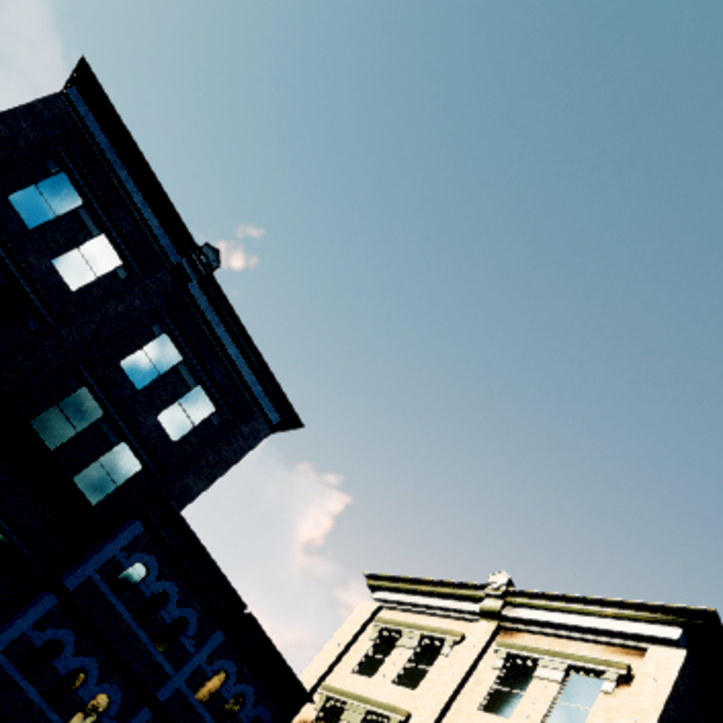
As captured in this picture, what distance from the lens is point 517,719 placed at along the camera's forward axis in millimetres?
15372

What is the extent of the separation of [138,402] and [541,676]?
1310 cm

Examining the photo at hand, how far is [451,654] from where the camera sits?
18420mm

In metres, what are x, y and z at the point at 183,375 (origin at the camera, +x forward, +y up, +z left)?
(19.12, -0.53, 5.32)

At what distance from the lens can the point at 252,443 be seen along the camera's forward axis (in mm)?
20064

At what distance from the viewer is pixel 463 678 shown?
1719 cm

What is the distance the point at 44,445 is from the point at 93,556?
304cm

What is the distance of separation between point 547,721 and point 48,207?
18236mm

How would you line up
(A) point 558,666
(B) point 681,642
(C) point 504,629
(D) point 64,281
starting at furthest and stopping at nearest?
(C) point 504,629
(D) point 64,281
(A) point 558,666
(B) point 681,642

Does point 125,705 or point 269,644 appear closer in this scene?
point 125,705

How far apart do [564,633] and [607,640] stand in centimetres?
118

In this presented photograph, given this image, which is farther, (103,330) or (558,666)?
(103,330)

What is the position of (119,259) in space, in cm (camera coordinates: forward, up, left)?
(1863, 275, 688)

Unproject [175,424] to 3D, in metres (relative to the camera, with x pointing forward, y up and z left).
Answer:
(18.80, -1.95, 5.54)

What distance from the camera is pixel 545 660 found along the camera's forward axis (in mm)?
16570

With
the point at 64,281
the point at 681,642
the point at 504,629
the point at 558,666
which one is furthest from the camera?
the point at 504,629

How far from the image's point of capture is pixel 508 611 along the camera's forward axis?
18659 millimetres

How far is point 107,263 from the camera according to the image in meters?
18.4

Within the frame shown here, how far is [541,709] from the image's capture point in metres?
15.3

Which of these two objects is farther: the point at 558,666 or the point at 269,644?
the point at 269,644

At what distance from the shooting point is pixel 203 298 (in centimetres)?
1984

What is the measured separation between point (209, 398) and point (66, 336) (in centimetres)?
459

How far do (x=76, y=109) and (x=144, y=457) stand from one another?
955cm
